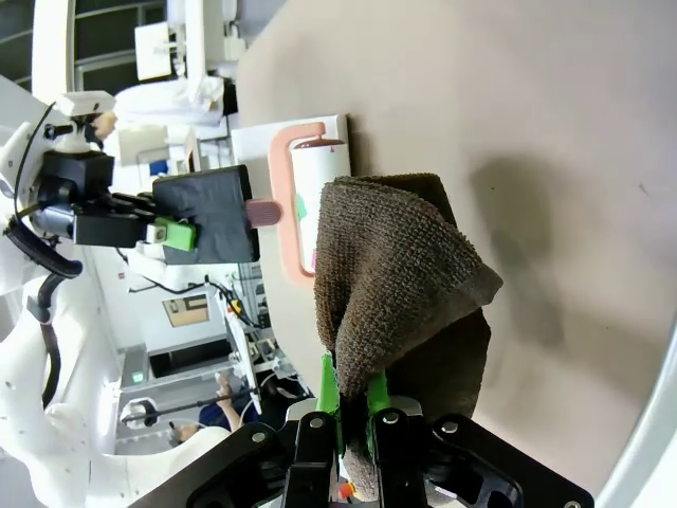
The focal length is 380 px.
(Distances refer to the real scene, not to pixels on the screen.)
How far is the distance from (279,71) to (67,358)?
4076mm

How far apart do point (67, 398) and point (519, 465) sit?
4.070m

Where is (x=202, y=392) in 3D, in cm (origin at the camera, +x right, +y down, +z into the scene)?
(-182.9, 174.9, 477.8)

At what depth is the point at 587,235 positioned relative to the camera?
0.147 m

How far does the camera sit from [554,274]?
169 mm

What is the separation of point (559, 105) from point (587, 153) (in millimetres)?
26

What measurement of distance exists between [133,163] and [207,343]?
293.9 centimetres

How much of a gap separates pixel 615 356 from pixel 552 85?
0.414ft

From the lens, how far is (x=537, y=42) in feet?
0.470

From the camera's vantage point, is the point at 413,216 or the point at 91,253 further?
the point at 91,253

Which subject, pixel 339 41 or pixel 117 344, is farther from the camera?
pixel 117 344

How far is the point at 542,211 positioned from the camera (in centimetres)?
17.0

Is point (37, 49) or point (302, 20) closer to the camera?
point (302, 20)

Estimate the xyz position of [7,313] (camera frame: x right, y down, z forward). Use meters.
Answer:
(-2.519, 0.397, 2.142)

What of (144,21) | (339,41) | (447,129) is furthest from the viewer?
(144,21)

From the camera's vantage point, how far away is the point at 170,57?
3.683 m

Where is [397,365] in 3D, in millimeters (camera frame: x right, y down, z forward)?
(23, 41, 149)

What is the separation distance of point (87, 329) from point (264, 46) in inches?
194.18

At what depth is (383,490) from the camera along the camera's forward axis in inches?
2.96

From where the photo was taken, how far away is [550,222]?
16.6 cm

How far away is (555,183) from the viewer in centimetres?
15.8

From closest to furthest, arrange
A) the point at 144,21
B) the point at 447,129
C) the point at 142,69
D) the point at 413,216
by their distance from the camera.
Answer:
1. the point at 413,216
2. the point at 447,129
3. the point at 142,69
4. the point at 144,21

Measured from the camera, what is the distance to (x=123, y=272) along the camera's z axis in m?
4.926
